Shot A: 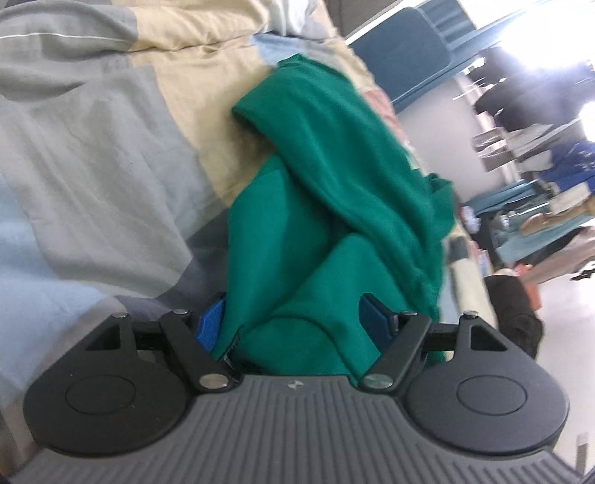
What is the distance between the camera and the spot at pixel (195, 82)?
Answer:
Approximately 24.5 cm.
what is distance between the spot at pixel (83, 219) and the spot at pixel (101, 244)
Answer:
Approximately 2.0 cm.
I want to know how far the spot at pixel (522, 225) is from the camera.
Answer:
Approximately 138.4 cm.
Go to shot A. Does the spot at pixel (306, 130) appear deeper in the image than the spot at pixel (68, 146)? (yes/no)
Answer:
Yes.
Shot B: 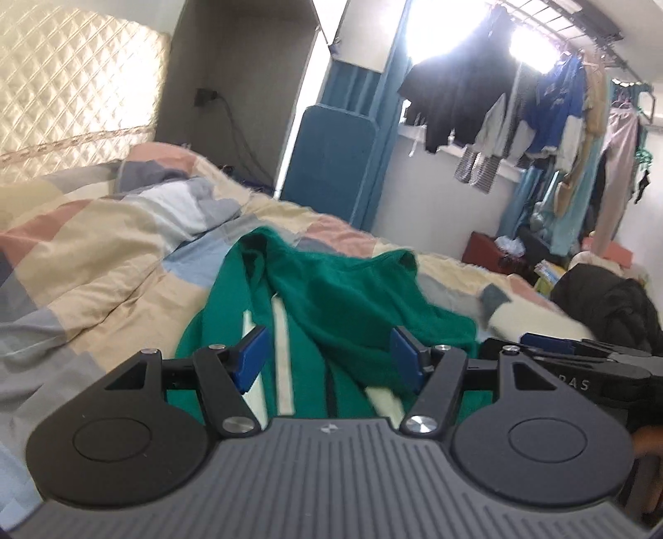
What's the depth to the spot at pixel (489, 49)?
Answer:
Approximately 110.5 cm.
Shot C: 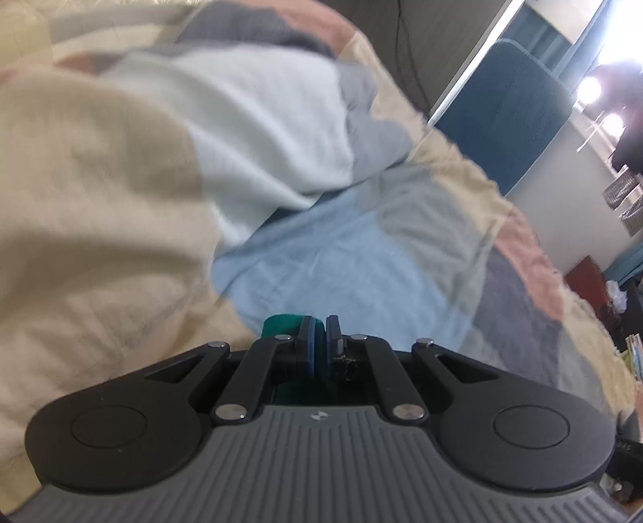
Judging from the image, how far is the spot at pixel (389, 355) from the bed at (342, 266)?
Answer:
Approximately 16.4 cm.
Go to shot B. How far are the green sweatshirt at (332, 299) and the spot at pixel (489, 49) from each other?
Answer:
Approximately 148.0 cm.
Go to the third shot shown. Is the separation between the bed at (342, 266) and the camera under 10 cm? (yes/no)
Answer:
No.
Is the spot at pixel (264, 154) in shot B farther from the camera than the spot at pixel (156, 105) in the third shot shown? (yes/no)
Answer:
Yes.
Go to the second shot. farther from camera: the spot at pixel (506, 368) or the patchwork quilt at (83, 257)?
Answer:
The patchwork quilt at (83, 257).
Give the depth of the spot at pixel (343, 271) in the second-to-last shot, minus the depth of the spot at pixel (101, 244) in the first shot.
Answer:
44.6 cm.
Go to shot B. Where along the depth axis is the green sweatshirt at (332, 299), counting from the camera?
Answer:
Approximately 44.1 cm.
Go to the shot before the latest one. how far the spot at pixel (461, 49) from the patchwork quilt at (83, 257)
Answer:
Approximately 169.9 cm.
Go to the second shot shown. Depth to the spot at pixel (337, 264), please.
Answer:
Approximately 59.6 cm.
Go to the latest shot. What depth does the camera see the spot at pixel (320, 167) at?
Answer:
Approximately 22.0 cm.
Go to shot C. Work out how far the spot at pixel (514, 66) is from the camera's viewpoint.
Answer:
Approximately 69.6 cm.
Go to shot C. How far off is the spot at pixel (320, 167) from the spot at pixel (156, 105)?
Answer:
Approximately 13.5 cm.
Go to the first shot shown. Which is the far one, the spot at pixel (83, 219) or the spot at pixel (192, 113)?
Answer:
The spot at pixel (192, 113).
